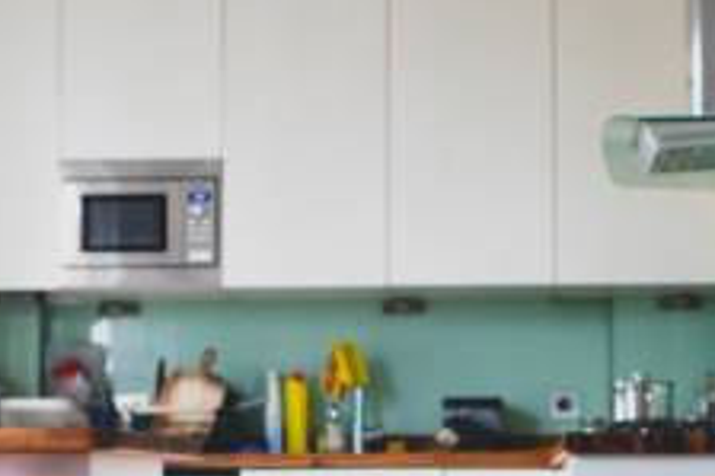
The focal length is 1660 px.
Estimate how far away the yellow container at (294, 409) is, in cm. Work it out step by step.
Endpoints: (296, 371), (297, 456)
True size ≈ 30.4 cm
Size in the image = √((297 − 296)² + (456 − 371)²) = 85 px
Depth = focal length × true size / size in the image = 1660 × 30.4 / 85 = 593.7 cm
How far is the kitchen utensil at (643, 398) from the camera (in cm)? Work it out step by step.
Endpoints: (612, 398), (673, 398)
True size ≈ 21.6 cm
Size in the image = 673 − 612 = 61 px
Depth = focal length × true size / size in the image = 1660 × 21.6 / 61 = 587.8 cm
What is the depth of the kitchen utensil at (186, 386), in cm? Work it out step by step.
Endpoints: (205, 348), (205, 436)
True size ≈ 31.8 cm
Size in the image = 436 − 348 = 88 px
Depth = focal length × true size / size in the image = 1660 × 31.8 / 88 = 599.9 cm
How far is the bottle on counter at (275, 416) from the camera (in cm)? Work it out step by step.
Endpoints: (274, 369), (273, 453)
True size ≈ 30.1 cm
Size in the image = √((274 − 273)² + (453 − 369)²) = 84 px
Depth = focal length × true size / size in the image = 1660 × 30.1 / 84 = 594.8 cm
